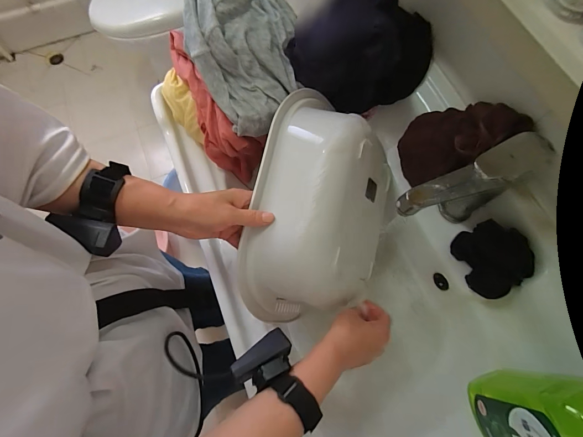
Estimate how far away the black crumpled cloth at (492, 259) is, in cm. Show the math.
Edges: (477, 224), (511, 289)
Physical size: about 11.0 cm
Size in pixels = sqrt((511 - 477)^2 + (289 - 224)^2) = 73 px
Focal length: about 310 px
Distance = focal length * physical size / size in pixels = 310 * 11.0 / 73 = 46.7 cm
